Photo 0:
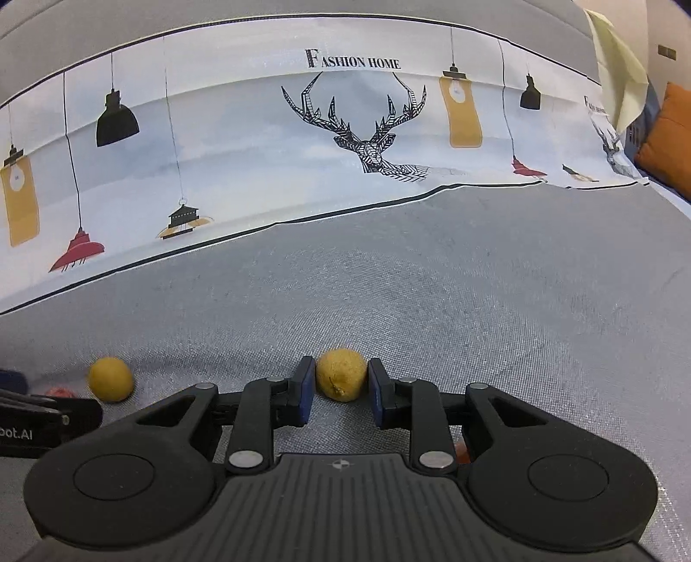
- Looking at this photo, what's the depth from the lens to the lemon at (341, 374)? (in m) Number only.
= 0.127
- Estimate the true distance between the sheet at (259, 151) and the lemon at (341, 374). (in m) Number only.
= 0.297
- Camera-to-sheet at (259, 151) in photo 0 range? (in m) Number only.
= 0.336
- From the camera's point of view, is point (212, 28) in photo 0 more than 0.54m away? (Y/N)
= N
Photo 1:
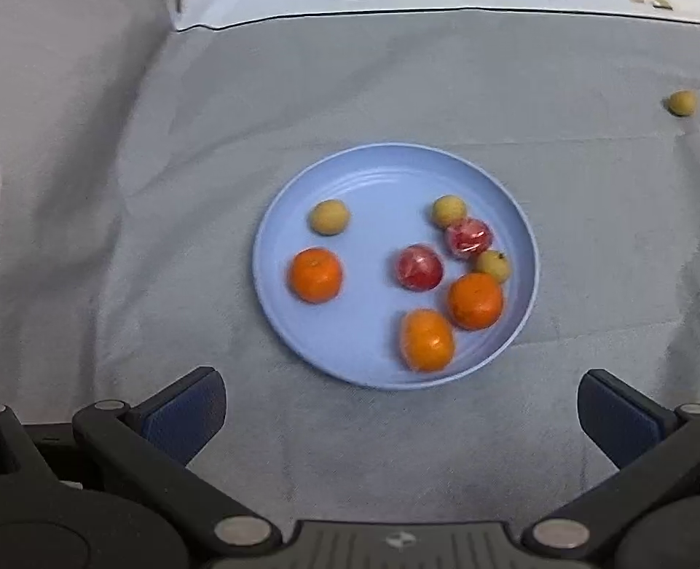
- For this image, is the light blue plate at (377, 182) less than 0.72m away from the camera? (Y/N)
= Y
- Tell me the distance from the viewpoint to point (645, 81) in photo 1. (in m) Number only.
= 0.476
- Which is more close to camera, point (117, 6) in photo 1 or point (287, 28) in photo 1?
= point (117, 6) in photo 1
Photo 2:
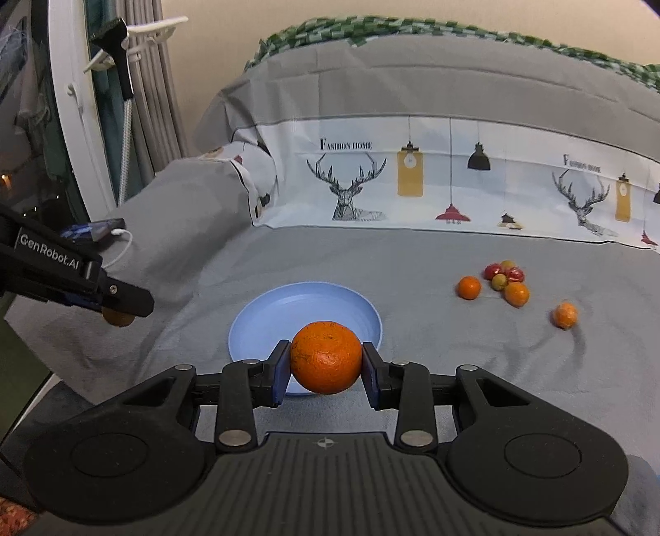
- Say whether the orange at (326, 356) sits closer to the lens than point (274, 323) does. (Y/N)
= Y
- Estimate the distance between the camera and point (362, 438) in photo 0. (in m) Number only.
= 0.129
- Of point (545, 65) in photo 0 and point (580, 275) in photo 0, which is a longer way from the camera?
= point (545, 65) in photo 0
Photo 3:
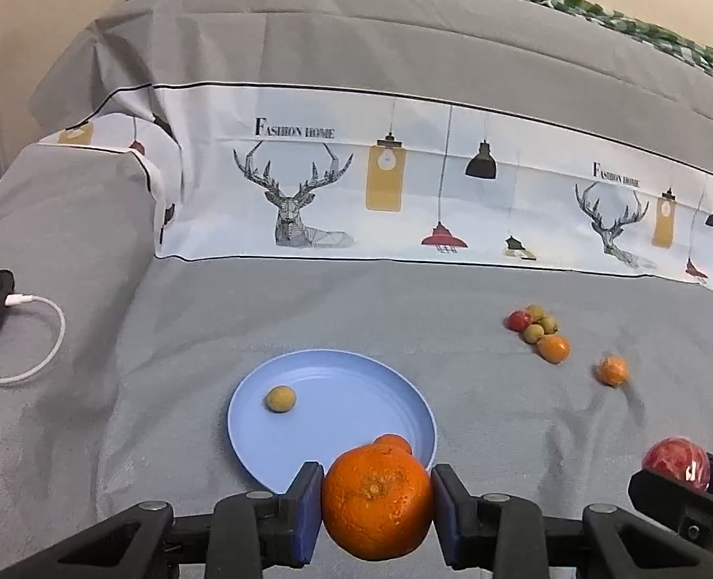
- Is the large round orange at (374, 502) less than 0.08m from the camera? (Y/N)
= N
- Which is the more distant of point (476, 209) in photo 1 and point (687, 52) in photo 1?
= point (687, 52) in photo 1
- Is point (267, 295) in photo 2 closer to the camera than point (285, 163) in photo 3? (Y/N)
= Y
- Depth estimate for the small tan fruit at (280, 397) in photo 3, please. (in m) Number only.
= 0.463
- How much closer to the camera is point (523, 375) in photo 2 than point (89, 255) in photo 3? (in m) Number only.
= 0.118
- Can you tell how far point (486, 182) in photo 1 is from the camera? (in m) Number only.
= 0.395
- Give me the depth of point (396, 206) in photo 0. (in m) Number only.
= 0.299
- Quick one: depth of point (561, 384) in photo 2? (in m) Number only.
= 0.280
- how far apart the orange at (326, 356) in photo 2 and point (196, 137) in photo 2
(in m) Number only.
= 0.913
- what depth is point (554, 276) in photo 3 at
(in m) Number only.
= 0.775
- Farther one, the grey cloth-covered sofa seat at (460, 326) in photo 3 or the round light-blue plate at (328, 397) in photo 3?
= grey cloth-covered sofa seat
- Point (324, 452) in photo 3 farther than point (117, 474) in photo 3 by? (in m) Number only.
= 0.064
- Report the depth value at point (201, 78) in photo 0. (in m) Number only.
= 0.281
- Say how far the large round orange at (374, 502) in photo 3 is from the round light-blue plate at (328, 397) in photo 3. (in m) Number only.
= 0.377
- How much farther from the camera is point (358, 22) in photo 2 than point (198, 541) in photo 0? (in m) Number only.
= 0.587
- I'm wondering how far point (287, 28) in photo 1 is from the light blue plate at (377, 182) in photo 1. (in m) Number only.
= 0.243
